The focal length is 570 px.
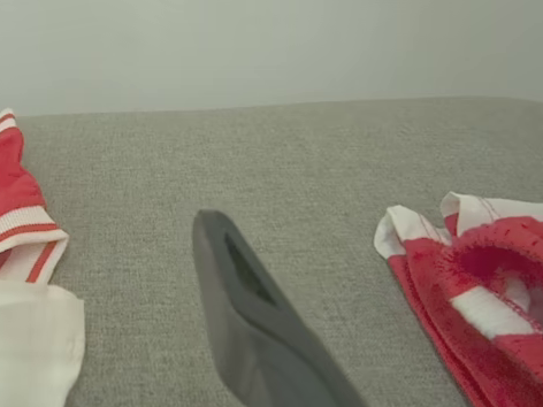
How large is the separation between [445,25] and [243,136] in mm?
294

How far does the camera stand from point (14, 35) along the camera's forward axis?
1.477 feet

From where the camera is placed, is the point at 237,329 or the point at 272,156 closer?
the point at 237,329

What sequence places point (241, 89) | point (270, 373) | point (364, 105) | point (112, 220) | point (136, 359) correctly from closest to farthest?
point (270, 373) → point (136, 359) → point (112, 220) → point (364, 105) → point (241, 89)

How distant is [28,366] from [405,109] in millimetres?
296

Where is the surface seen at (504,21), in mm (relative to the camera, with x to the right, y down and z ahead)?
(191, -156, 555)

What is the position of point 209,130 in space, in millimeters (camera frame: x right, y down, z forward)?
(-35, -43, 331)

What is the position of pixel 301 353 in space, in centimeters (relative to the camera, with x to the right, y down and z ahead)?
(0.4, 2.0, 8.0)

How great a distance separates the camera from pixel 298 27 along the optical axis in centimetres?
51.2

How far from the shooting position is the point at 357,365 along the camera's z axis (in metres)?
0.189

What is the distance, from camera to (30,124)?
0.322 meters

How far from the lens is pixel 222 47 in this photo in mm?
504

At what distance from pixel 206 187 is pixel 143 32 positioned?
268mm

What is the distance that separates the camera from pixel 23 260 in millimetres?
198

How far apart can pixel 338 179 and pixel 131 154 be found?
0.103 m

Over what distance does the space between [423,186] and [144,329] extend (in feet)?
0.535

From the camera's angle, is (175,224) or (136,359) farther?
(175,224)

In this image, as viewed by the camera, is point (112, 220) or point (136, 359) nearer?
point (136, 359)

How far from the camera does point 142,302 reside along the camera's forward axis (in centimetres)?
19.4

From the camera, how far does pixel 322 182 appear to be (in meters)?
0.284

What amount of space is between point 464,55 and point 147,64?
0.277 m

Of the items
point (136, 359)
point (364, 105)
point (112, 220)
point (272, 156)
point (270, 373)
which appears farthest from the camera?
point (364, 105)

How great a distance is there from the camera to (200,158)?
293 millimetres
